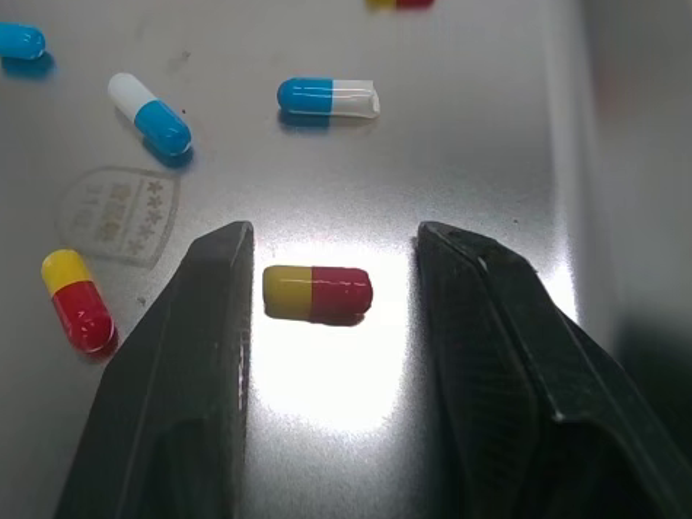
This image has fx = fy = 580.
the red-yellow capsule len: 1.9 centimeters
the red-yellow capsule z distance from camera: 9.8 centimeters
